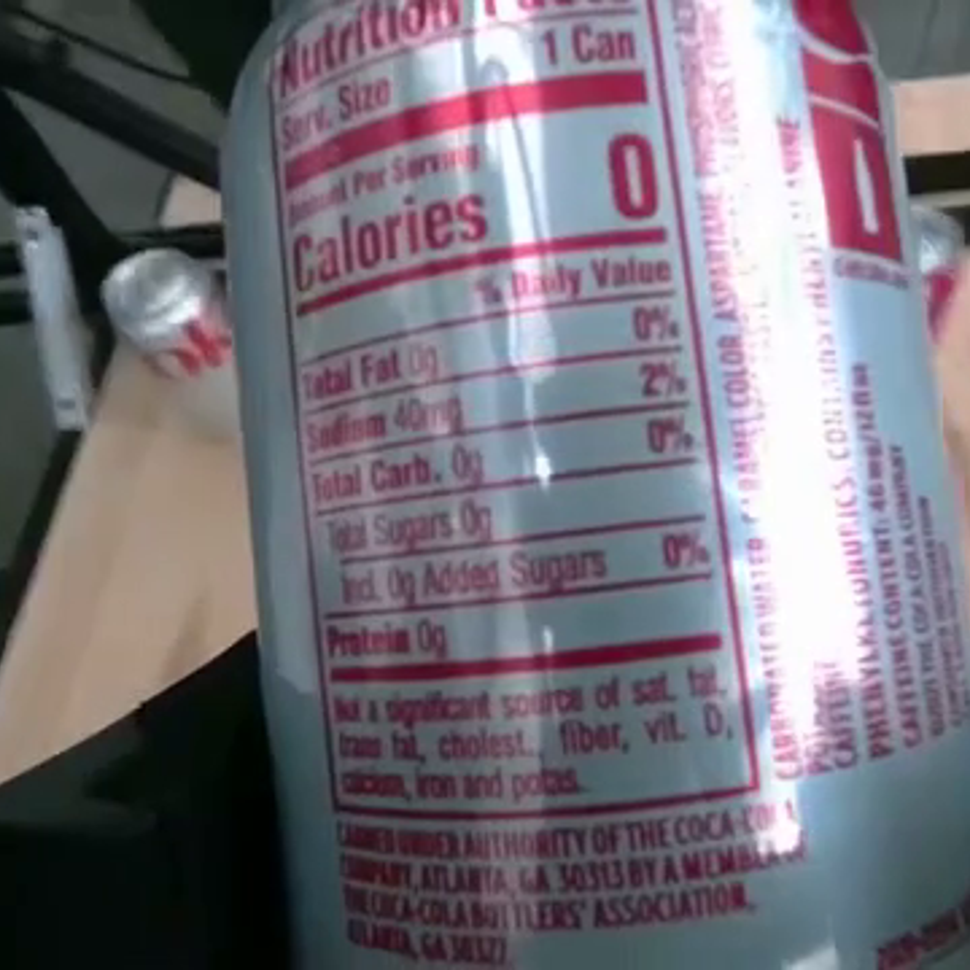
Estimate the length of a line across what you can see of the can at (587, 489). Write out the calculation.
Actual size: about 6.1 cm
Opposite edges: (251, 518), (943, 459)
Size in pixels = sqrt((943 - 251)^2 + (518 - 459)^2) = 695 px
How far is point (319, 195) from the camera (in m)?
0.072
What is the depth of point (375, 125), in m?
0.069
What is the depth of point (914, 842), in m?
0.066
